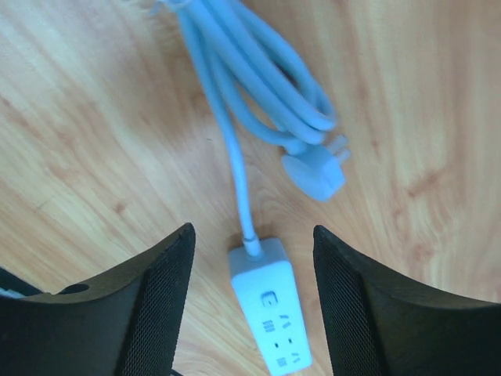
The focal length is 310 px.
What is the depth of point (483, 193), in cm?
25.4
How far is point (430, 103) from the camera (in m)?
0.191
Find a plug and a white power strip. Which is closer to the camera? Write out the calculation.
Plug: at (314, 170), depth ≈ 16.5 cm
White power strip: at (263, 283), depth ≈ 21.4 cm
Comparison: 16.5 < 21.4
Answer: plug
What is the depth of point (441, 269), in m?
0.309
